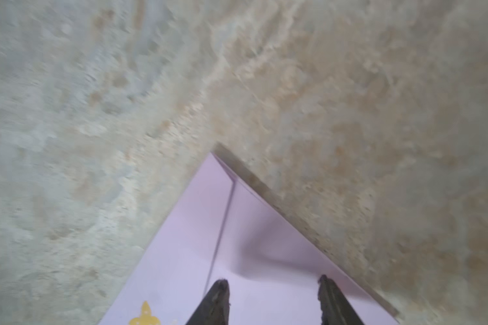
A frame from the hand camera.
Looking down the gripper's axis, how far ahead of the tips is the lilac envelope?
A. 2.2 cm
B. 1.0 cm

A

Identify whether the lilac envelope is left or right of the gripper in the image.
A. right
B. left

B

